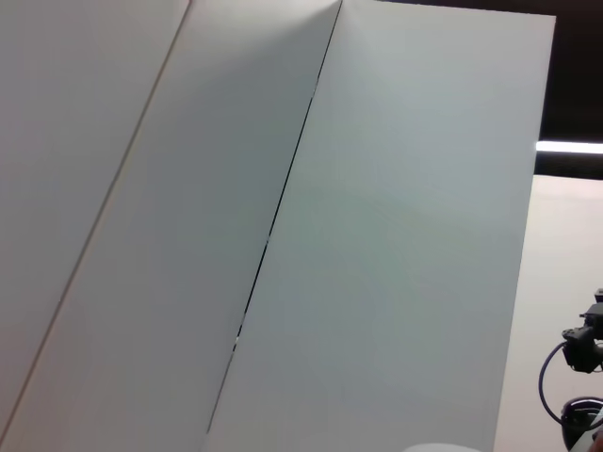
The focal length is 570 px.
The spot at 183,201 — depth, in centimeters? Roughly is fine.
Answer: It's 71 centimeters away.
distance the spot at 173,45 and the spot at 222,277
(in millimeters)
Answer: Estimated: 337 millimeters.
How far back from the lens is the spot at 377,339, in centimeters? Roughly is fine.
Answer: The spot at 377,339 sits about 87 centimeters away.
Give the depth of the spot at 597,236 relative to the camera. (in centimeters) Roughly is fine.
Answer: 271 centimeters from the camera.
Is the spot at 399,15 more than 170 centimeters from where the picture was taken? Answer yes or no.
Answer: no
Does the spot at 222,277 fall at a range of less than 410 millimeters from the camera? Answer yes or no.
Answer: no
